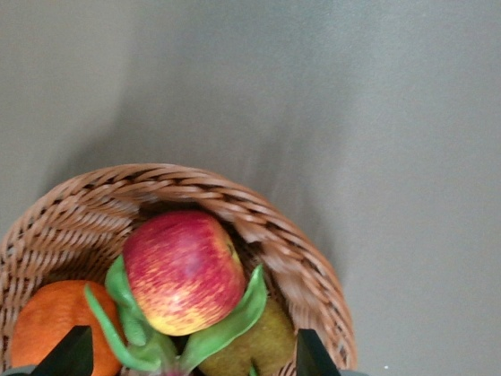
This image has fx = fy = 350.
Input: If the photo were rotated 180 degrees, would the red apple at [185, 274] be to the right or left of the orange at [57, 307]?
Output: Left.
Input: After turning this image 90 degrees to the left, is the orange at [57, 307] in the bottom or top half?
Output: Bottom.
